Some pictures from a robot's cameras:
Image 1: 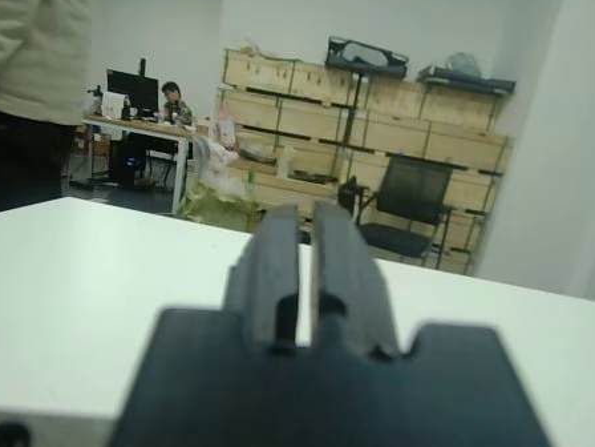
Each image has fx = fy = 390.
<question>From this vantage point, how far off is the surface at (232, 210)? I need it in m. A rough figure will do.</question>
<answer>Its depth is about 2.7 metres.</answer>
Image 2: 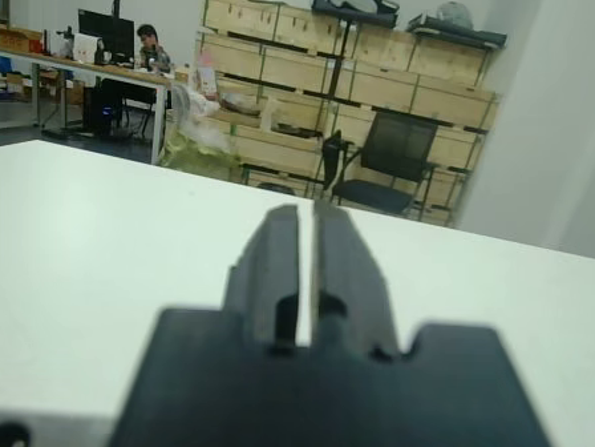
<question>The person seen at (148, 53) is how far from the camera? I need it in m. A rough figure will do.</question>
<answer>Looks like 3.6 metres.</answer>
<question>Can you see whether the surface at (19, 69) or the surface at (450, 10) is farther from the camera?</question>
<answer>The surface at (19, 69), it's more distant.</answer>
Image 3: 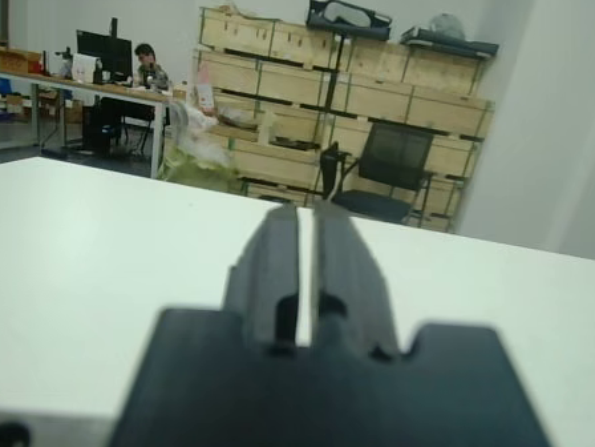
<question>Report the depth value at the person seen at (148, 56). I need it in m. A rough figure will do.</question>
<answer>3.7 metres, roughly.</answer>
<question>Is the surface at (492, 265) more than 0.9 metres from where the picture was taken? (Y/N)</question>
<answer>N.</answer>
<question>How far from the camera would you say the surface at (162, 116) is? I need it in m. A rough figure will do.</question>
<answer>Its depth is about 3.0 metres.</answer>
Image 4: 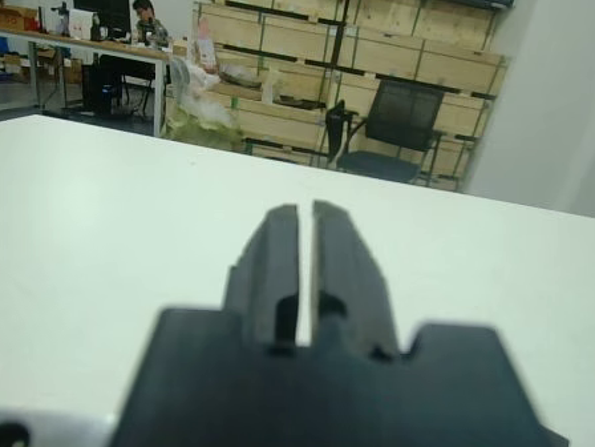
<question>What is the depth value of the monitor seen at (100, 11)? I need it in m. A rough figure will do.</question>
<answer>3.4 metres or so.</answer>
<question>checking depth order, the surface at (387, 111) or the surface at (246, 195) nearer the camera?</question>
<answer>The surface at (246, 195), I think.</answer>
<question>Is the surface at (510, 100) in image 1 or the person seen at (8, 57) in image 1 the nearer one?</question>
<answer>That would be the person seen at (8, 57) in image 1.</answer>
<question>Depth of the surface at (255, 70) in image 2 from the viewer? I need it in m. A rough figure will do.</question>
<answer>I'd estimate 3.1 metres.</answer>
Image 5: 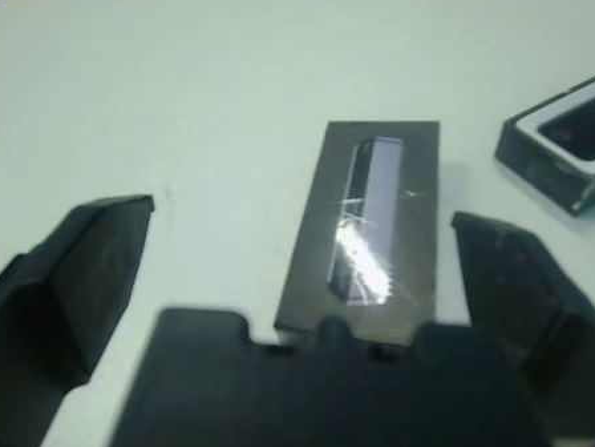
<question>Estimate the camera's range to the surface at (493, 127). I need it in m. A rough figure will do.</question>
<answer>It's 0.2 metres away.</answer>
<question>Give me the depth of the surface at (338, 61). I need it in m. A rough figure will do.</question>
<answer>Estimated at 0.3 metres.</answer>
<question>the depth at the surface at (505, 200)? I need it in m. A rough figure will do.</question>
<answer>It's roughly 0.2 metres from the lens.</answer>
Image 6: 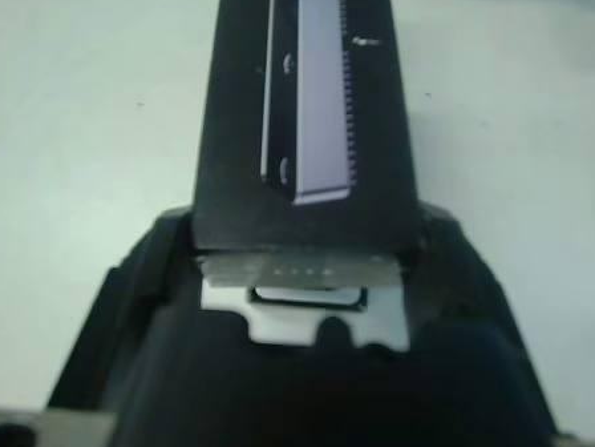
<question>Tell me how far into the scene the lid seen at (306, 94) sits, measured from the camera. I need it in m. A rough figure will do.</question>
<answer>I'd estimate 0.1 metres.</answer>
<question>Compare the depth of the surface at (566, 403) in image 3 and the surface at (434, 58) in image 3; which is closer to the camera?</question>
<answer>The surface at (566, 403) in image 3, by the look of it.</answer>
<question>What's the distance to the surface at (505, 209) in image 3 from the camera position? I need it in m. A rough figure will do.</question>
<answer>It's about 2.6 metres away.</answer>
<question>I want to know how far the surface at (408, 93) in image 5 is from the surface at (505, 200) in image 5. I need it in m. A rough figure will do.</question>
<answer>About 0.1 metres.</answer>
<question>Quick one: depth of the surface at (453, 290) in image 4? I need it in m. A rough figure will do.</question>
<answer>Approximately 0.3 metres.</answer>
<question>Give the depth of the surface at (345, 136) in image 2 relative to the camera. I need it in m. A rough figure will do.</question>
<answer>Approximately 3.0 metres.</answer>
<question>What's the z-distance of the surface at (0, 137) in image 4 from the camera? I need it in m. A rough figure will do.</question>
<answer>The depth is 0.5 metres.</answer>
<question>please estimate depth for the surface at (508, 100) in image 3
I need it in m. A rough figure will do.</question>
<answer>Roughly 2.5 metres from the viewpoint.</answer>
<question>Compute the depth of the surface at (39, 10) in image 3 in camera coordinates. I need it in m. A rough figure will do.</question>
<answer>4.1 metres.</answer>
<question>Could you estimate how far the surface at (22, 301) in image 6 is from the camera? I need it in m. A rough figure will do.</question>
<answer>I'd estimate 0.2 metres.</answer>
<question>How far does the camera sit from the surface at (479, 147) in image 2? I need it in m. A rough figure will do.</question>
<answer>Around 2.8 metres.</answer>
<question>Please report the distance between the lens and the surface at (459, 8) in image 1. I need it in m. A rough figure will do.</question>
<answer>It's roughly 3.2 metres from the lens.</answer>
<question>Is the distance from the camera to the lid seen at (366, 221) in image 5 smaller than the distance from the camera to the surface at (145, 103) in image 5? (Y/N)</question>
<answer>Y.</answer>
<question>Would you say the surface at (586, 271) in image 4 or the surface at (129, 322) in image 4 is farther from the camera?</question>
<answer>The surface at (586, 271) in image 4, it's more distant.</answer>
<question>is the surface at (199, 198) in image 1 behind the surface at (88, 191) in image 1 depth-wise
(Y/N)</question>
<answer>N.</answer>
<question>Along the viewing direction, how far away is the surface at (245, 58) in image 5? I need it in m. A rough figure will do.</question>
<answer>0.3 metres or so.</answer>
